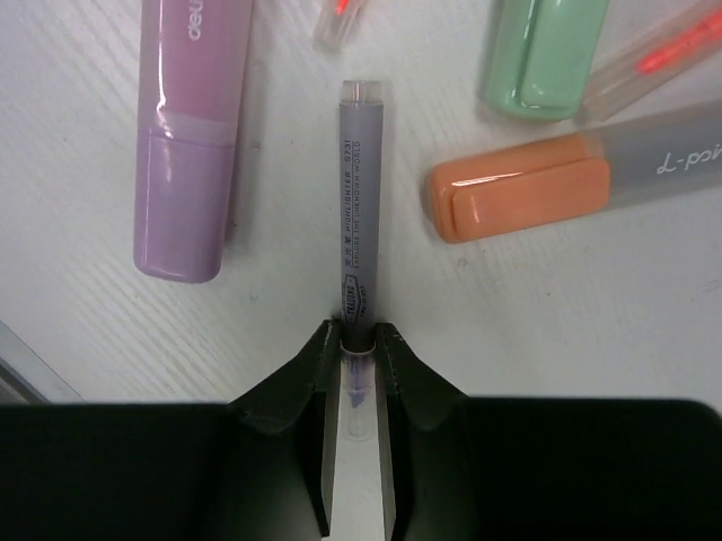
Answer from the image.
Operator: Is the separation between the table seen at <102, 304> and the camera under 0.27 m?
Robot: yep
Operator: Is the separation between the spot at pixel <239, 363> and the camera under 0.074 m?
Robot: nope
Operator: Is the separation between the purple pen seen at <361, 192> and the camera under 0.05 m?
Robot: nope
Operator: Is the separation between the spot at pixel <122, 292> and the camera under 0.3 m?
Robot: yep
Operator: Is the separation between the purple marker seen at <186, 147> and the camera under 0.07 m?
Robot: nope
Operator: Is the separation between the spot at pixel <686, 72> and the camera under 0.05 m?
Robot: nope
